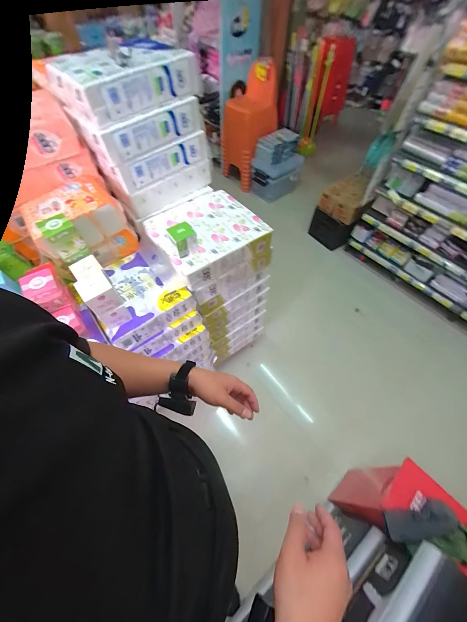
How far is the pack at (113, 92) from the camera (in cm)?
69.0
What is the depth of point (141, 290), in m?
0.785
